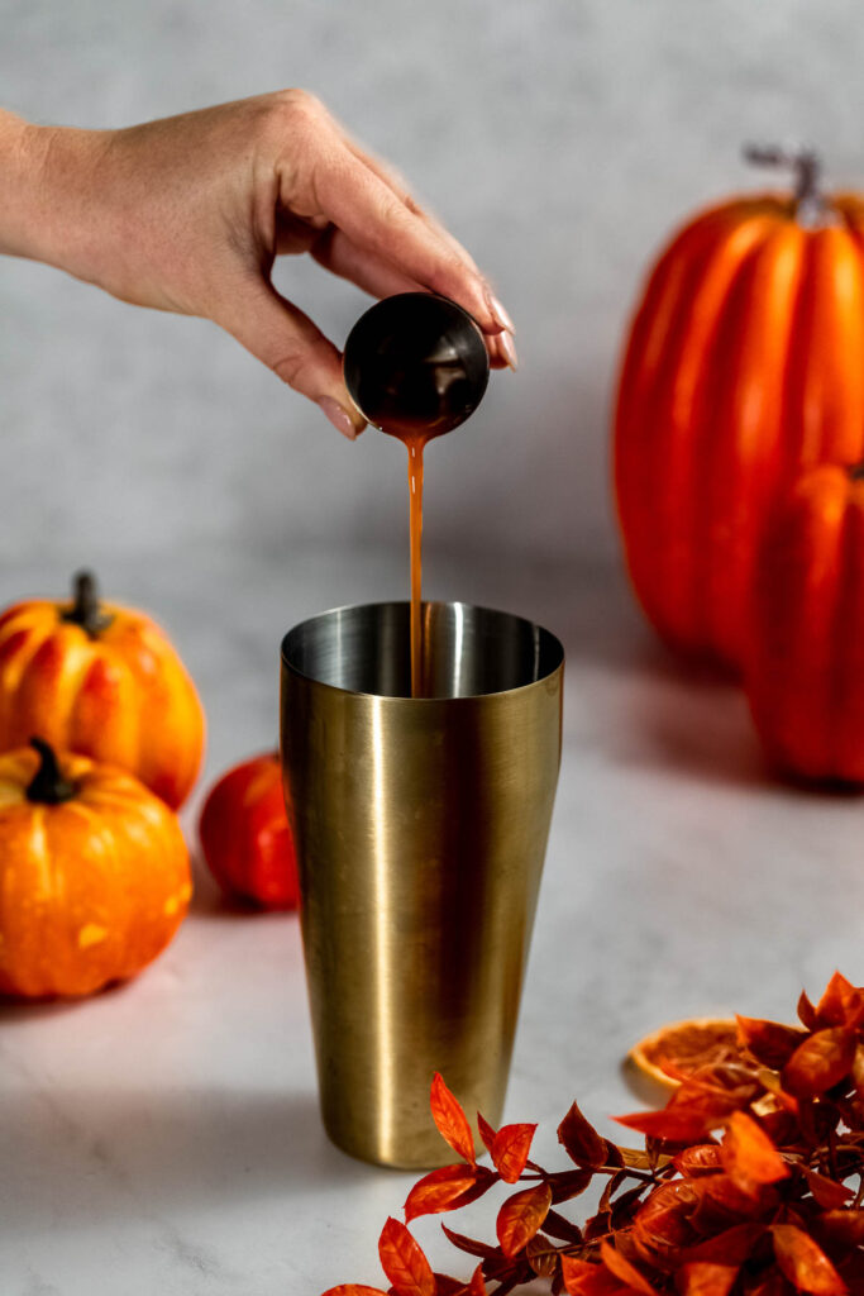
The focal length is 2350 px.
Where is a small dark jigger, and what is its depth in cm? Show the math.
Position in the image: (416, 365)
Edges: (344, 346), (487, 381)
Apparent size = sqrt((487 - 344)^2 + (381 - 346)^2) = 147 px
Physical size ≈ 4.6 cm
Distance = focal length * physical size / apparent size = 2350 * 4.6 / 147 = 73.5 cm
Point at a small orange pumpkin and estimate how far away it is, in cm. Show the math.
Position in the image: (251, 833)
Edges: (240, 763), (265, 908)
Apparent size = sqrt((265 - 240)^2 + (908 - 763)^2) = 147 px
Physical size ≈ 5.6 cm
Distance = focal length * physical size / apparent size = 2350 * 5.6 / 147 = 89.5 cm
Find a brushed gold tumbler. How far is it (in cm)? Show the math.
Position in the image: (418, 856)
Edges: (406, 1167), (433, 603)
Apparent size = sqrt((433 - 406)^2 + (1167 - 603)^2) = 565 px
Physical size ≈ 17.7 cm
Distance = focal length * physical size / apparent size = 2350 * 17.7 / 565 = 73.6 cm
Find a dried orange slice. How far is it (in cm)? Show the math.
Position in the image: (687, 1048)
Edges: (630, 1063), (738, 1035)
Apparent size = sqrt((738 - 630)^2 + (1063 - 1035)^2) = 112 px
Physical size ≈ 3.9 cm
Distance = focal length * physical size / apparent size = 2350 * 3.9 / 112 = 81.8 cm
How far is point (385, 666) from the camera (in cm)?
80.1
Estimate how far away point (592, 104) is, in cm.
130.9
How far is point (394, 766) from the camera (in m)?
0.709
